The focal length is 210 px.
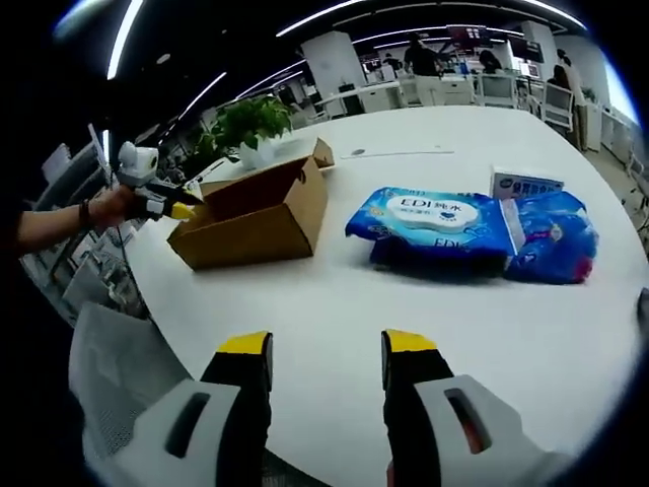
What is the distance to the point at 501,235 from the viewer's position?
6.23 inches

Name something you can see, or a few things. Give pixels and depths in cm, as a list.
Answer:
- white table (426,304): 18.6 cm

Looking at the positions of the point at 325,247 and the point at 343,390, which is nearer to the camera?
the point at 343,390

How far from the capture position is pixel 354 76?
430.0cm

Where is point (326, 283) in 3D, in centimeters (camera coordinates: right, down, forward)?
(0.0, 5.2, 25.2)

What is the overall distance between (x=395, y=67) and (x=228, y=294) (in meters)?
5.893

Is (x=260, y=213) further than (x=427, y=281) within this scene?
Yes

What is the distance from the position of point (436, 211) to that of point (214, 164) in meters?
1.760

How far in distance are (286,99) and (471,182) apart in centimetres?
609.0

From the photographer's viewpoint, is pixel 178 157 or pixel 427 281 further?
pixel 178 157

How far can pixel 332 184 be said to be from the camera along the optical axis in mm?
441

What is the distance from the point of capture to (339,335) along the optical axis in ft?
0.644

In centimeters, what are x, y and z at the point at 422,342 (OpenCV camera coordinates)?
(4.5, 4.7, 8.3)

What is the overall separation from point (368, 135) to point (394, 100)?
9.122 ft

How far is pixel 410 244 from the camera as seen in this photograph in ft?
0.625

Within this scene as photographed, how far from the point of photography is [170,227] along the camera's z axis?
72.8 cm

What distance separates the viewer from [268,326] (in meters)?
0.231

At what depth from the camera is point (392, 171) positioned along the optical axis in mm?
398
